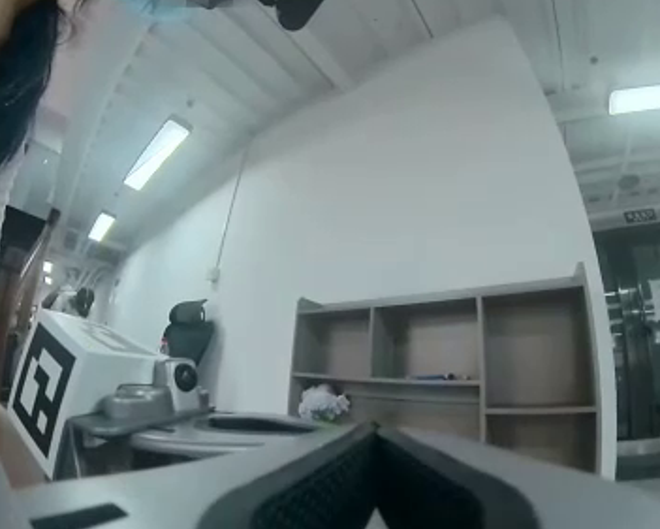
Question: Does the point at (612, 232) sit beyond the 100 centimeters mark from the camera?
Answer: yes

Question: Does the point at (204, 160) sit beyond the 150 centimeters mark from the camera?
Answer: yes

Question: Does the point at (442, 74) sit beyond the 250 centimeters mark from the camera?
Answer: no

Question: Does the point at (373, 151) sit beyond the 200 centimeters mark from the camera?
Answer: no

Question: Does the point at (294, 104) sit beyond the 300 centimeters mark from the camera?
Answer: no

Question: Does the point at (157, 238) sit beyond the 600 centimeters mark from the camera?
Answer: no

